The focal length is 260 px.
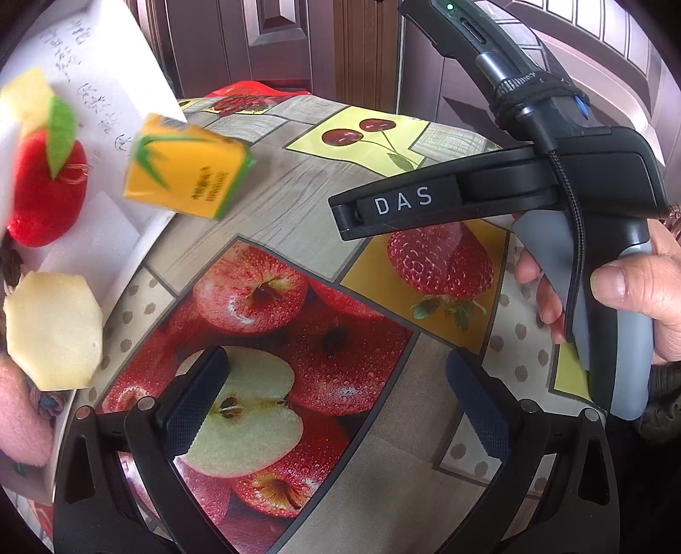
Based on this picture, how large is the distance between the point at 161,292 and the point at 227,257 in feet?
0.16

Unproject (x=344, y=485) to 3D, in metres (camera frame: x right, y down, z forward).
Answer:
(0.003, 0.082, 0.081)

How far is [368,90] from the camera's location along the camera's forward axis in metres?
0.36

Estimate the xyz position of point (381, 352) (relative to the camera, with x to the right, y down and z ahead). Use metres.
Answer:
(0.020, 0.033, 0.114)

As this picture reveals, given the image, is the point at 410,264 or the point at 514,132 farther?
the point at 410,264

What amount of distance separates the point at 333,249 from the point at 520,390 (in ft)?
0.42

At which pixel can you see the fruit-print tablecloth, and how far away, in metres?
(298,204), 0.170 metres

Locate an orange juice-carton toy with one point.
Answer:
(187, 170)

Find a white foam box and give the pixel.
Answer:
(106, 64)

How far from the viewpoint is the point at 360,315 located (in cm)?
12.5

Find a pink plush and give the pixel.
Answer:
(21, 422)

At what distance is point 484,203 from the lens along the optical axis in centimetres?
6.6

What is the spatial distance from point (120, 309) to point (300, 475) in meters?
0.14

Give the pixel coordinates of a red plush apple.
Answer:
(47, 187)

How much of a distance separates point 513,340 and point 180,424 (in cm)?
15.2

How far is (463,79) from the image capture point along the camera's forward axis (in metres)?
0.34

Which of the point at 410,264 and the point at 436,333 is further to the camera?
the point at 410,264

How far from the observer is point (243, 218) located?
0.17 metres

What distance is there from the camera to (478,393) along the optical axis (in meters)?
0.08

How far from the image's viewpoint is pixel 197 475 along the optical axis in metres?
0.08

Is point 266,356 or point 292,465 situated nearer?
point 292,465

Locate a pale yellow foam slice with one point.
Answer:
[53,330]

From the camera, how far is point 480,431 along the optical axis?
6.9 cm
